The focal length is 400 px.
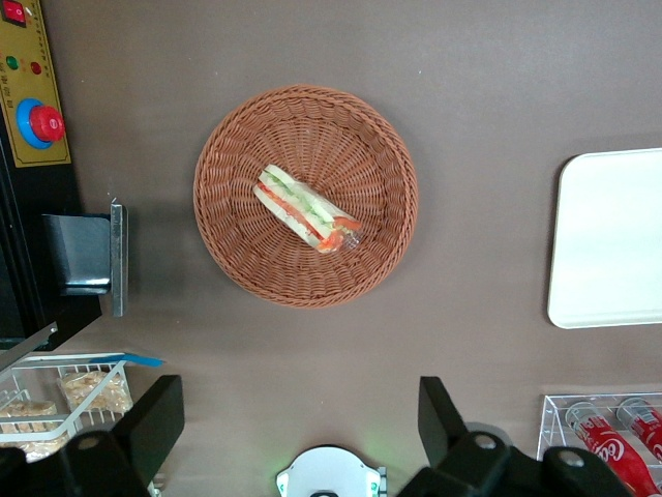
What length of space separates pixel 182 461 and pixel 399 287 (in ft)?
1.70

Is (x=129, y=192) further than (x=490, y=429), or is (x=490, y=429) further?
(x=490, y=429)

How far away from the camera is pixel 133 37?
1.707ft

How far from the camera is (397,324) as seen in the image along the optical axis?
63.7 centimetres

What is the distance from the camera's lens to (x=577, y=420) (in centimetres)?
64.6

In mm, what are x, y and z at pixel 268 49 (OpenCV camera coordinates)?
(-85, -266, 520)

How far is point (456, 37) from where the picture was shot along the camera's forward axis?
0.51 metres

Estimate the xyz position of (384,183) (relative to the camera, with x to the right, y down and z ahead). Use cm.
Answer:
(6.9, -9.6, 55.1)

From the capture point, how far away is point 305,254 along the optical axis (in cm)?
59.3

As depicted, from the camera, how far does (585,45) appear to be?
50.6 cm

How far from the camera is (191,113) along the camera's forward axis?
54.7 centimetres

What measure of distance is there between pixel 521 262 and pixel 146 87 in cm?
58.8

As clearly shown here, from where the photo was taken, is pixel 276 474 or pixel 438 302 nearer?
pixel 438 302

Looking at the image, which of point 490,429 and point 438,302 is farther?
point 490,429

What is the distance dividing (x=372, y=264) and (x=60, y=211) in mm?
429

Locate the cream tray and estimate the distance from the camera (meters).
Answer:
(610, 238), 0.579 meters

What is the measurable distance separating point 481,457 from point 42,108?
59.3 centimetres

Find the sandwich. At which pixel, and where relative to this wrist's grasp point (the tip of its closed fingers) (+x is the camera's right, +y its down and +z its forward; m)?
(306,210), offset (-0.020, -0.104, 0.320)

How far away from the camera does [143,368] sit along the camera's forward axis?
0.68 m

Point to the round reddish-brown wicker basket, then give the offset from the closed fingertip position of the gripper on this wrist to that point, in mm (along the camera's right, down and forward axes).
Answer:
(248, 139), offset (-102, -206, 375)
